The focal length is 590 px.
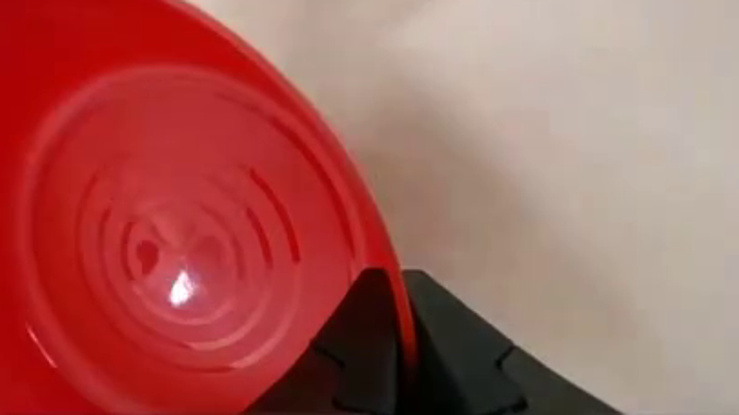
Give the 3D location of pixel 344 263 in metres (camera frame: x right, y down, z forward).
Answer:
(-0.005, 0.012, 0.126)

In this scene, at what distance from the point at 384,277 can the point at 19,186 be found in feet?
0.30

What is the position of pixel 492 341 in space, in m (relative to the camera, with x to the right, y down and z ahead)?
(0.016, 0.017, 0.077)

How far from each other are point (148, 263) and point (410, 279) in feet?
0.22

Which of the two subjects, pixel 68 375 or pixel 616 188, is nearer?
pixel 68 375

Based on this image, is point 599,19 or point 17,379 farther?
point 599,19

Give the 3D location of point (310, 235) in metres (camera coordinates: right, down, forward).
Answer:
(-0.013, 0.006, 0.128)

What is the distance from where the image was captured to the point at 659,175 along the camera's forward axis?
0.562ft

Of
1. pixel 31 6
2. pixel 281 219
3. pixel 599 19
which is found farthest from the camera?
pixel 599 19

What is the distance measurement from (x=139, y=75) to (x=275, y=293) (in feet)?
0.18

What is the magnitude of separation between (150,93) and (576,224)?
122 mm

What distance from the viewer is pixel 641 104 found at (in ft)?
0.56

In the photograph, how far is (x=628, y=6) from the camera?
17.1 cm

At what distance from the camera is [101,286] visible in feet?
0.45

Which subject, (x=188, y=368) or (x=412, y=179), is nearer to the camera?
(x=188, y=368)

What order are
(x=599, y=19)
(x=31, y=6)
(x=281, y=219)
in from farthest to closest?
(x=599, y=19)
(x=281, y=219)
(x=31, y=6)

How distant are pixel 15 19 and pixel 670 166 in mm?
167

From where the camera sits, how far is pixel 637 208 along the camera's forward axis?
17.3 centimetres

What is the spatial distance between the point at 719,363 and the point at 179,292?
15.0 centimetres

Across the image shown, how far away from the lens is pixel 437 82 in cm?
17.9

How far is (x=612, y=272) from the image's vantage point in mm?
174

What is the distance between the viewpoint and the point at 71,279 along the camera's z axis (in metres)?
0.14

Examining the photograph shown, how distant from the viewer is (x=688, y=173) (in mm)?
170
